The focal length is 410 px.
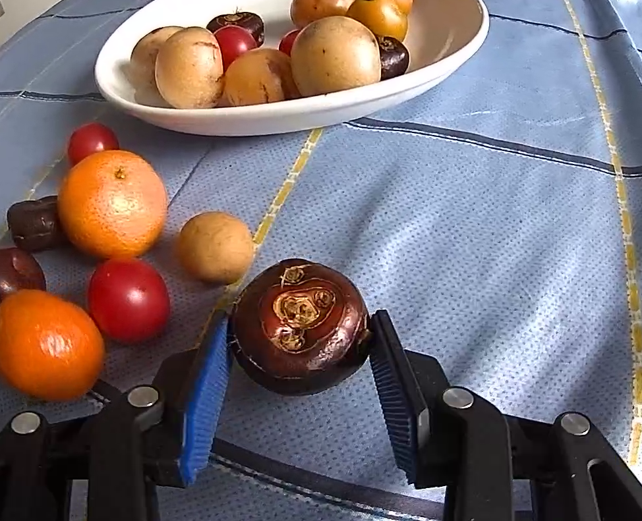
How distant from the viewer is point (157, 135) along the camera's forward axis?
214mm

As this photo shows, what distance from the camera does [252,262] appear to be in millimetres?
162

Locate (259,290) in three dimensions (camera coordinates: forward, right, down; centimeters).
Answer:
(12.1, -1.8, 0.9)

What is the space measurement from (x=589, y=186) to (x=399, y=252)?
105 millimetres

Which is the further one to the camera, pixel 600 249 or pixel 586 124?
pixel 586 124

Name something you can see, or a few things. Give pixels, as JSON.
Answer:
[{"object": "glossy brown water chestnut", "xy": [300, 325]}]

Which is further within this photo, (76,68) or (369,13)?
(76,68)

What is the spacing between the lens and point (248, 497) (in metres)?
0.113

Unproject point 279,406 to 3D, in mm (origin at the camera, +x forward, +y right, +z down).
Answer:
(129, -13, 49)

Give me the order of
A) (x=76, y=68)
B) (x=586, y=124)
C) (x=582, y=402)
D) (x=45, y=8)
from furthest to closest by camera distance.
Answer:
(x=45, y=8) > (x=76, y=68) > (x=586, y=124) > (x=582, y=402)

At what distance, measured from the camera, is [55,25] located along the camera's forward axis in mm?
389

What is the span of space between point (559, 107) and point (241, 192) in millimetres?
187

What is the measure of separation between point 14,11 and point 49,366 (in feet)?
5.036

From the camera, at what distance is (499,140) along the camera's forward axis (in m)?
0.185

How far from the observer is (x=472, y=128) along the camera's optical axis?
0.626 ft

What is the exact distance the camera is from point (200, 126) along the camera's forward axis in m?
0.169

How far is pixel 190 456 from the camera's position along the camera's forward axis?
2.79 inches

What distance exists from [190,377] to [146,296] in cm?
5.4
